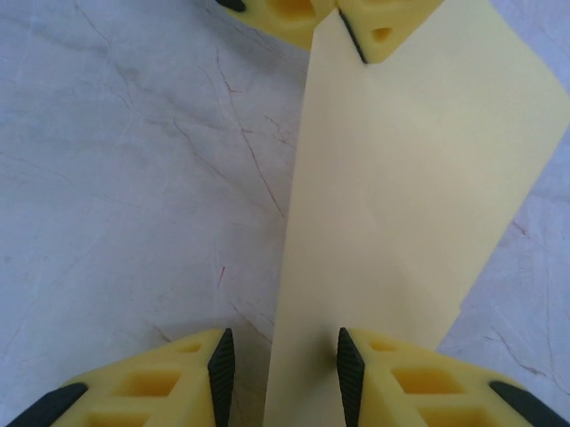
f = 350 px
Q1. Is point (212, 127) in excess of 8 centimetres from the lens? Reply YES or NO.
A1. YES

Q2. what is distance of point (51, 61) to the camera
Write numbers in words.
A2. ten centimetres

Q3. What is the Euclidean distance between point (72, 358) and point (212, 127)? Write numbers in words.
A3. seven centimetres

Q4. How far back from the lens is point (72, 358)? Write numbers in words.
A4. nine centimetres

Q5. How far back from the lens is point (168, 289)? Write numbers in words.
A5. ten centimetres

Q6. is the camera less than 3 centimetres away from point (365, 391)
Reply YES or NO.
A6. NO

